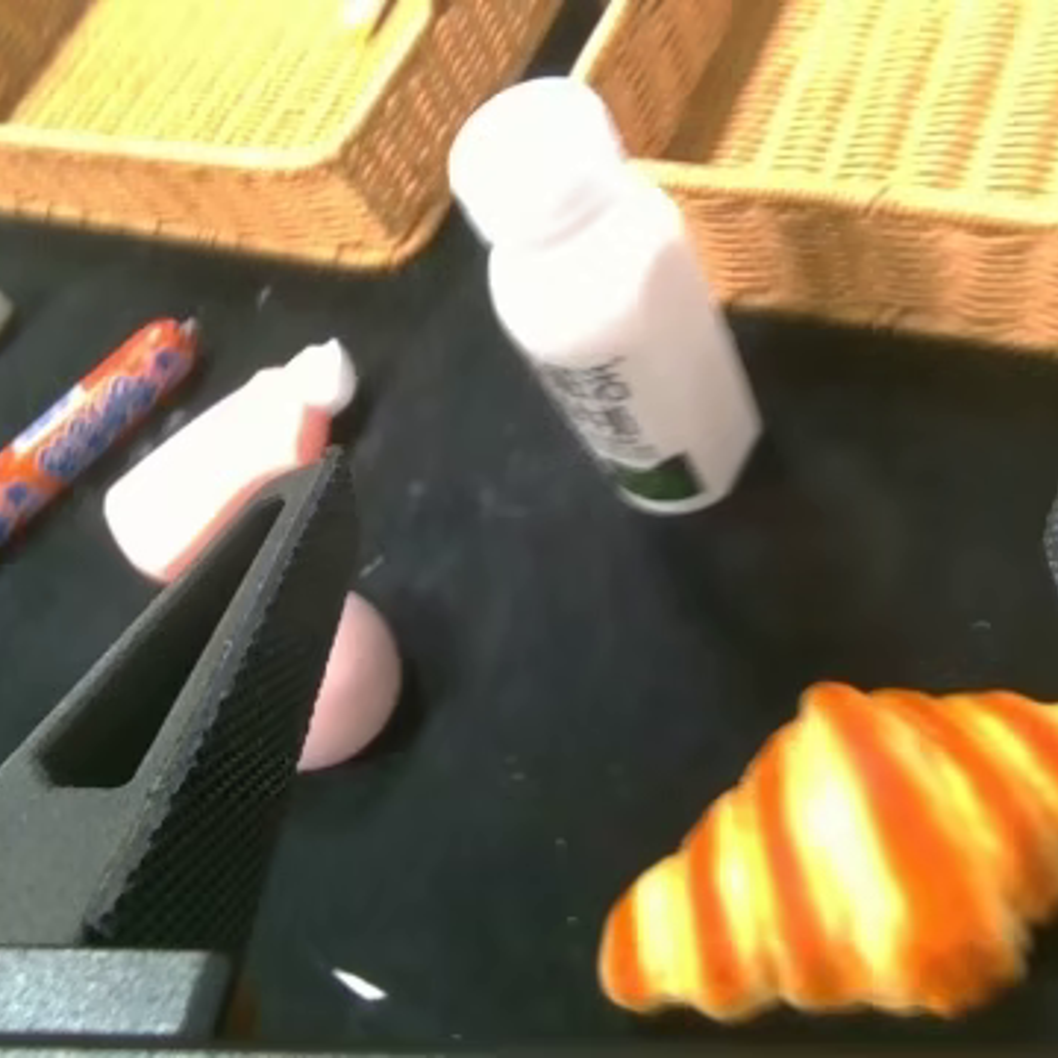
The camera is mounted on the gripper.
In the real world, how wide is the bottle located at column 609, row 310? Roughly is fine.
Approx. 5 cm
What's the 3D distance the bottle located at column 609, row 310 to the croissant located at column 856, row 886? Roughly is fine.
Approx. 15 cm
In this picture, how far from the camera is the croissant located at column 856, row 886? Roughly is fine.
Approx. 23 cm
